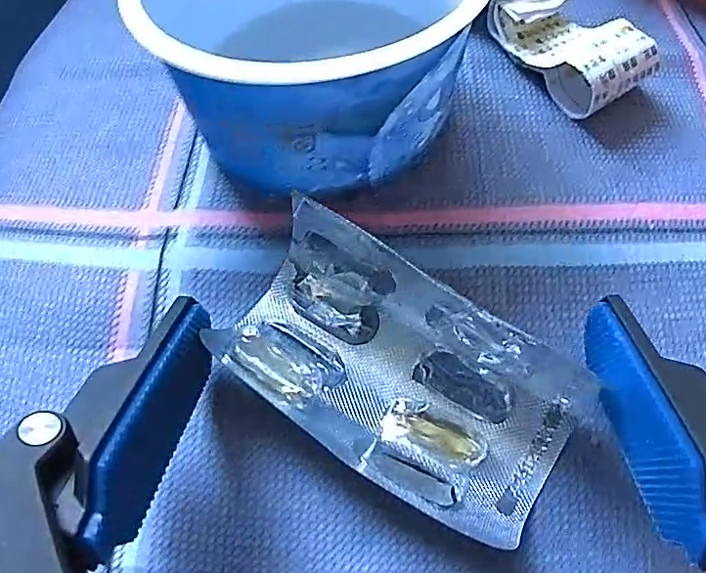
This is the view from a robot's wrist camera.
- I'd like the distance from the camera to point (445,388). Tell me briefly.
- About 116 mm from the camera.
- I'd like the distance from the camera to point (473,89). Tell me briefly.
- About 158 mm from the camera.
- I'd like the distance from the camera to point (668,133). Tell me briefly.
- About 148 mm from the camera.
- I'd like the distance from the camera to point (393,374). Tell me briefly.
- About 118 mm from the camera.
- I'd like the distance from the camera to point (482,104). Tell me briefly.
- About 155 mm from the camera.
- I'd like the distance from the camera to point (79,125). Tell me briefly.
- About 159 mm from the camera.
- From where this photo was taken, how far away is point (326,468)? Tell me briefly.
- Looks like 117 mm.
